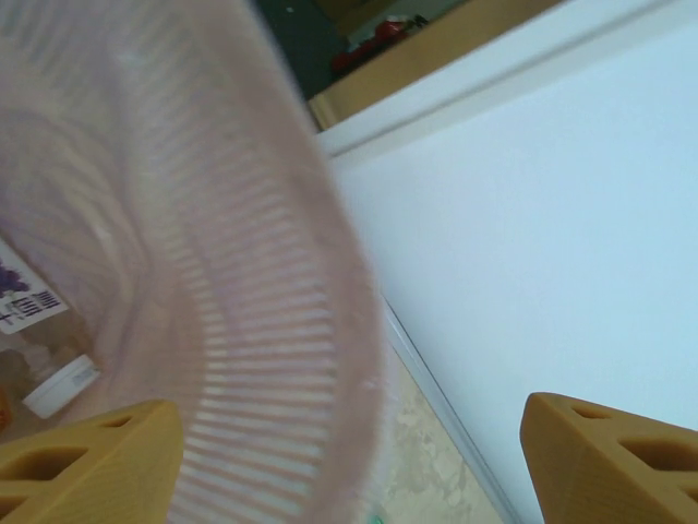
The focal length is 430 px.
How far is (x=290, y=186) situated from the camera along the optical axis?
0.145 m

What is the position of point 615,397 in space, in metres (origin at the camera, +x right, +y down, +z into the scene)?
(0.397, 0.203, 0.616)

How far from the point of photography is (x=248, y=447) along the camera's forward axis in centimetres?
16.6

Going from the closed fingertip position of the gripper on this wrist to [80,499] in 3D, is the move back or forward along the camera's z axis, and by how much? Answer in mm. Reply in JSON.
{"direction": "back", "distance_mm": 33}

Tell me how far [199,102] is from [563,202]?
1.525 feet

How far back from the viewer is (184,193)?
0.171 m

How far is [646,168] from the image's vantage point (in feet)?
1.420

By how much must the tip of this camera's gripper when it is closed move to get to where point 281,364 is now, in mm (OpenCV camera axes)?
(-25, 7, 73)

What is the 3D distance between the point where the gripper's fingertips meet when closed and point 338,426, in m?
0.054

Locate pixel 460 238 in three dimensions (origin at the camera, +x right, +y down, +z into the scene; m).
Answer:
(0.162, -0.029, 0.591)

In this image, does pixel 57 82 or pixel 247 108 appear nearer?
pixel 247 108

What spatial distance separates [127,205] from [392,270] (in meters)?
0.529

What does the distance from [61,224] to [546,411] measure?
0.242 metres

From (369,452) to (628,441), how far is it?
0.081 meters

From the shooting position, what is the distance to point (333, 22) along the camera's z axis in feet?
6.511

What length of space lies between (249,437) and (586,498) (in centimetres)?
12.8

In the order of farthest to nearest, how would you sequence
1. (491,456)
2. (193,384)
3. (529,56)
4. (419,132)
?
(491,456)
(419,132)
(529,56)
(193,384)

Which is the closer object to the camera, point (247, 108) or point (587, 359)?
point (247, 108)

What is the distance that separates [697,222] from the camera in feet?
1.435

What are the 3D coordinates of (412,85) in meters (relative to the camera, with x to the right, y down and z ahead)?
(0.081, -0.205, 0.502)

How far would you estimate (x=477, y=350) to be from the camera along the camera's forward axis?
27.44 inches

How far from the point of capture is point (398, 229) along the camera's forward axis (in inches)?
25.11

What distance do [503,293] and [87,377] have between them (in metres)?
0.520

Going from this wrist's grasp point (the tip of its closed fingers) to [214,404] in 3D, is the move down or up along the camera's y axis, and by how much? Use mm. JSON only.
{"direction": "down", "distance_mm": 30}

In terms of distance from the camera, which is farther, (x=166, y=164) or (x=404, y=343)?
(x=404, y=343)

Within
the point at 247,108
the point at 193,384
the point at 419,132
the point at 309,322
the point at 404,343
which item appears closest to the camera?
the point at 247,108

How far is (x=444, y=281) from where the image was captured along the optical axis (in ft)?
2.130
